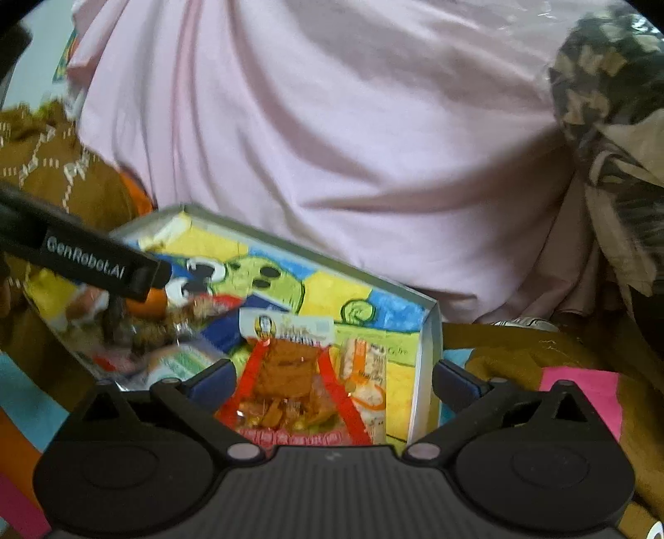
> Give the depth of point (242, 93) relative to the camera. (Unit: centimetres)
33.5 centimetres
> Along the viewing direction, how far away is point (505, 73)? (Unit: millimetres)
288 millimetres
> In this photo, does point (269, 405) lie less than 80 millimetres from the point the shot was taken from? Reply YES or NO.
NO
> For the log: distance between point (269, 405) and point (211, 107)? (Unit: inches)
14.5 inches
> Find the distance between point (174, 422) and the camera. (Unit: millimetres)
68 millimetres
